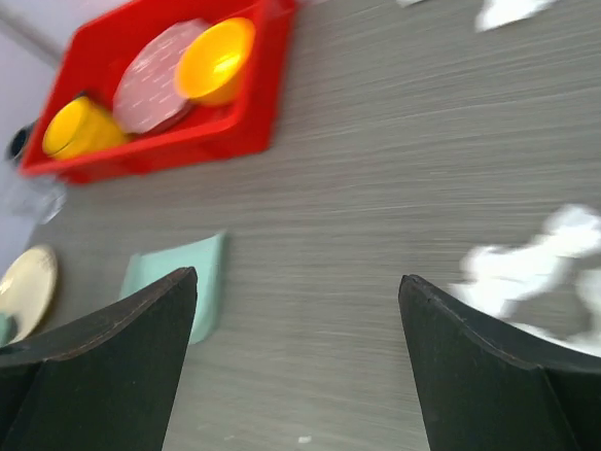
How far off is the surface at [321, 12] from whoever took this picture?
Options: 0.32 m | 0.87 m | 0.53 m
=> 0.53 m
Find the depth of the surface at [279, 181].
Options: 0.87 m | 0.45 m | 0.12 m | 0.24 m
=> 0.45 m
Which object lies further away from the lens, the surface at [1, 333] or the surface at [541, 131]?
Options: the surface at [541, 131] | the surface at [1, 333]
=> the surface at [1, 333]
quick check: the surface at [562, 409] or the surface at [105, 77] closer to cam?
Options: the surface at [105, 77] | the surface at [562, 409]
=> the surface at [562, 409]
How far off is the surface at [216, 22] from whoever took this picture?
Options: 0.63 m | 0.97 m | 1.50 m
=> 0.63 m
